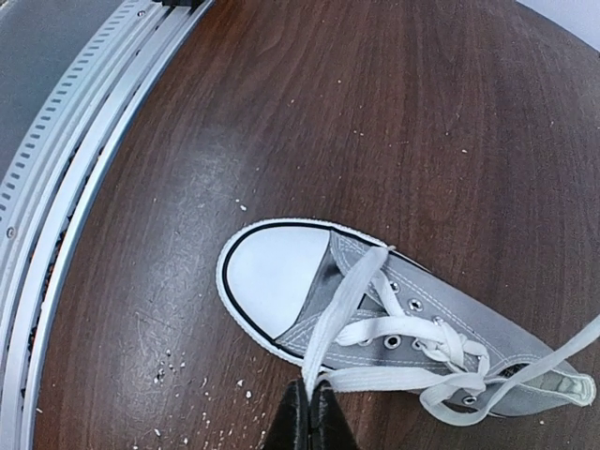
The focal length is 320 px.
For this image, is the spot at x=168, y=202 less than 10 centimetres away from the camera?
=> no
